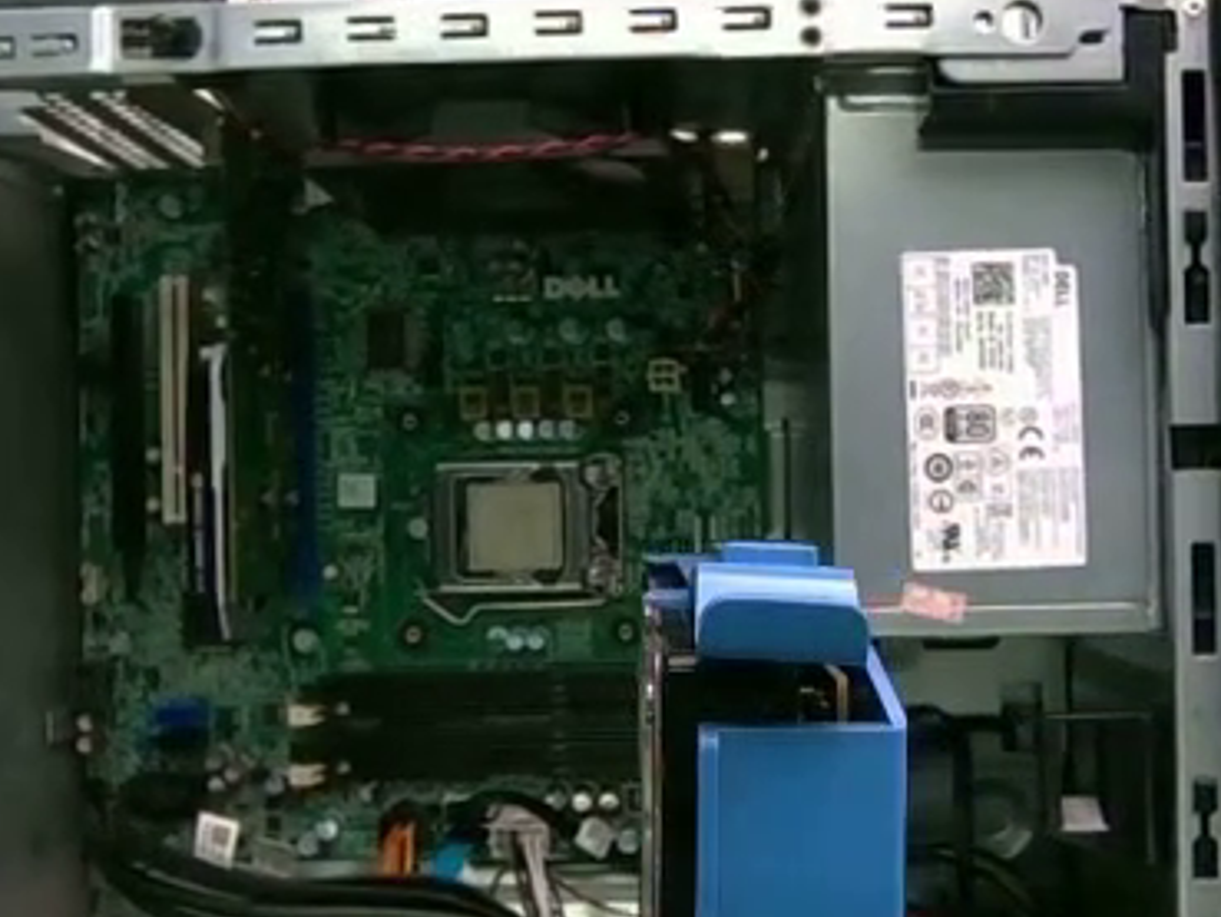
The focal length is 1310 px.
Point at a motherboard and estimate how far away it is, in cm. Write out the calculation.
Pixel: (398, 435)
Edges: (84, 519), (763, 510)
Apparent size = √((763 − 84)² + (519 − 510)²) = 679 px
Physical size ≈ 24.0 cm
Distance from the camera = focal length × physical size ÷ apparent size = 1310 × 24.0 ÷ 679 = 46.3 cm
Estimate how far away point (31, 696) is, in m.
0.433
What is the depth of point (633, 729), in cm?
45.7
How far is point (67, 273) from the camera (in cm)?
46.0
